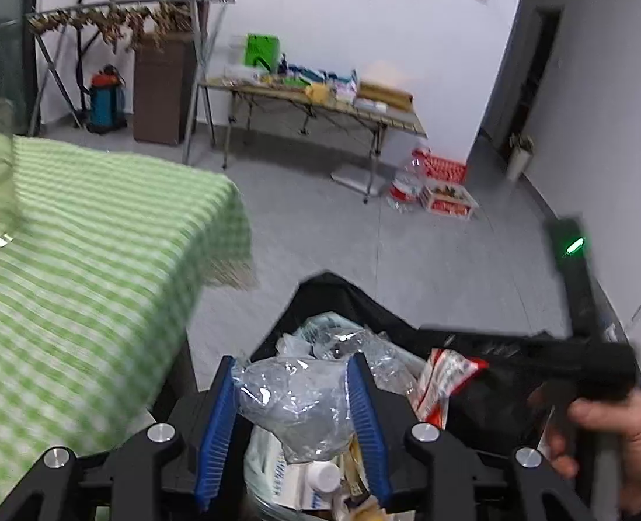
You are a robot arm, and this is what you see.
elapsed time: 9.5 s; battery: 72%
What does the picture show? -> A black gripper with blue pads holds crumpled clear plastic over a bin of rubbish, in a room with a cloth-covered table and a cluttered folding table at the back.
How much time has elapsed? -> 9.5 s
Could you estimate how far the surface at x=132, y=228 is from the camera? Measure in centimetres. Format: JSON -> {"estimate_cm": 24.6}
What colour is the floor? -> Grey
How distant is the surface at x=132, y=228 from the green checked cloth at x=2, y=320? Measure in centimetres. Format: JSON -> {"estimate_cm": 12.3}
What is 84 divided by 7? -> 84 divided by 7 is 12.
